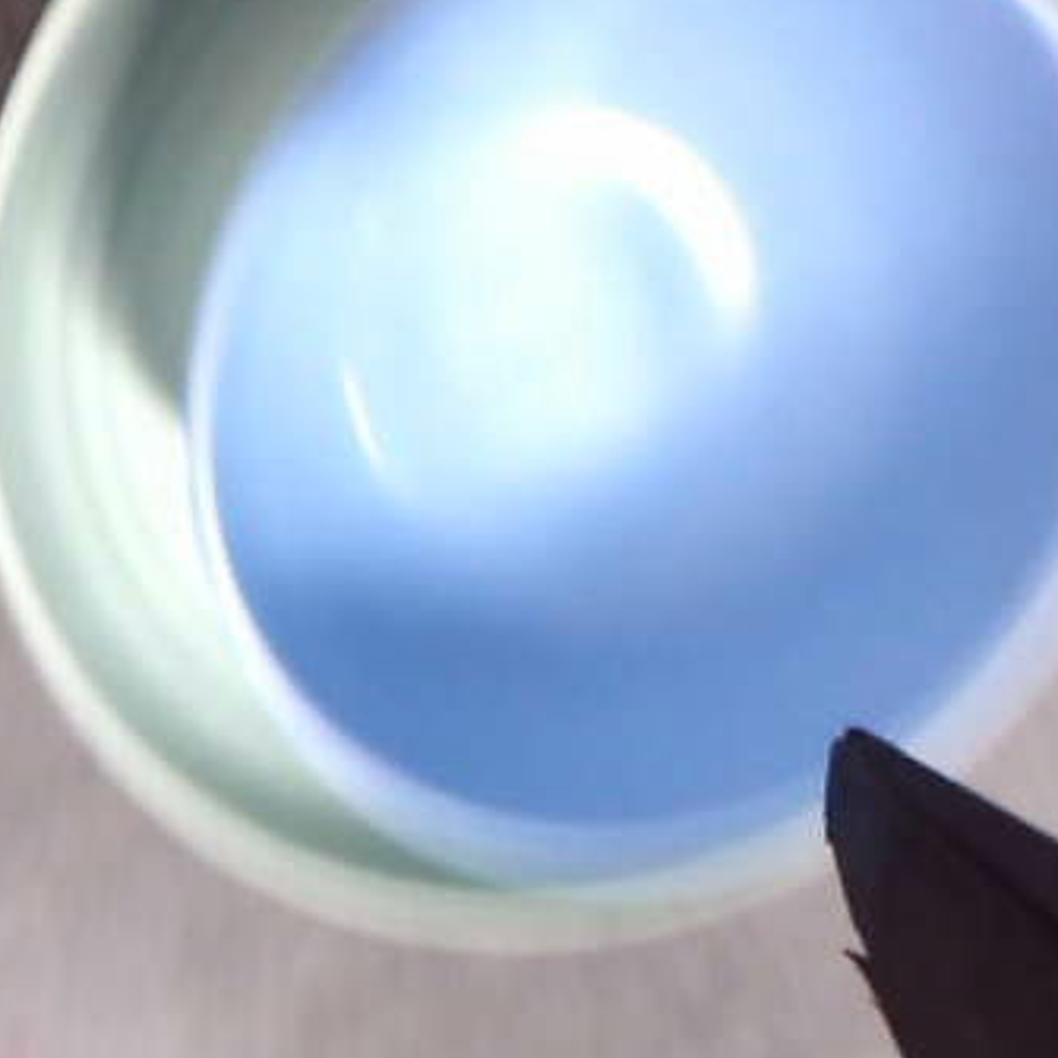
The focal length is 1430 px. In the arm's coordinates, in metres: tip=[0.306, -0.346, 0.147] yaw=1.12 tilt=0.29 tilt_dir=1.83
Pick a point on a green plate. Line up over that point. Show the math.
Green plate: at (102, 371)
Going straight down, the gripper lands at: (237, 571)
Error right in the picture ≈ -0.015 m
Error up in the picture ≈ 0.024 m
Picture right, in the arm's axes = (cos(yaw), sin(yaw)) = (cos(1.12), sin(1.12)) = (0.436, 0.900)
Picture up, in the arm's axes = (-sin(yaw), cos(yaw)) = (-0.900, 0.436)
Move = error right · picture right + error up · picture up = -0.015 · (0.436, 0.900) + 0.024 · (-0.900, 0.436) = (-0.028, -0.003) m
New position = tip + move = (0.306, -0.346) + (-0.028, -0.003) = (0.278, -0.349) m
Length of the move = √((-0.028)² + (-0.003)²) = 0.028 m
Lined up to begin with (within 0.02 m)? 0.028 ≥ 0.02, so no
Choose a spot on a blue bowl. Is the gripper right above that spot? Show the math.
Blue bowl: at (664, 339)
Going straight down, the gripper lands at: (237, 571)
Error right in the picture ≈ 0.078 m
Error up in the picture ≈ 0.024 m
Picture right, in the arm's axes = (cos(yaw), sin(yaw)) = (cos(1.12), sin(1.12)) = (0.436, 0.900)
Picture up, in the arm's axes = (-sin(yaw), cos(yaw)) = (-0.900, 0.436)
Move = error right · picture right + error up · picture up = 0.078 · (0.436, 0.900) + 0.024 · (-0.900, 0.436) = (0.012, 0.081) m
New position = tip + move = (0.306, -0.346) + (0.012, 0.081) = (0.318, -0.265) m
Length of the move = √(0.012² + 0.081²) = 0.082 m
Lined up (within 0.02 m)? 0.082 ≥ 0.02, so no
